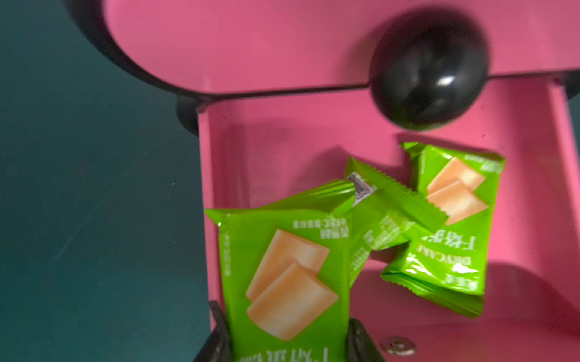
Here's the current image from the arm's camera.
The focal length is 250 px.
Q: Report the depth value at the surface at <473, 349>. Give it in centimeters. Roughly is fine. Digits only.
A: 11
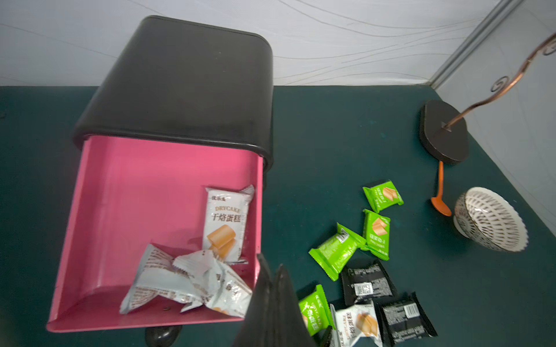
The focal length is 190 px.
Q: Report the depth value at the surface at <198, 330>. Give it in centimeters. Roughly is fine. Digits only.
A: 26
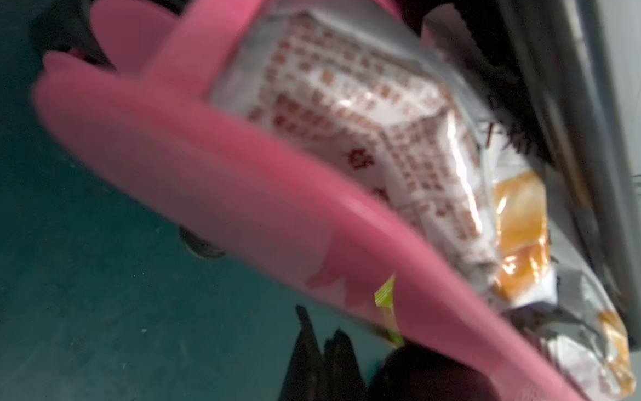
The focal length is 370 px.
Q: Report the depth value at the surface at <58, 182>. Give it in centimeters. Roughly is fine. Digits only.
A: 16
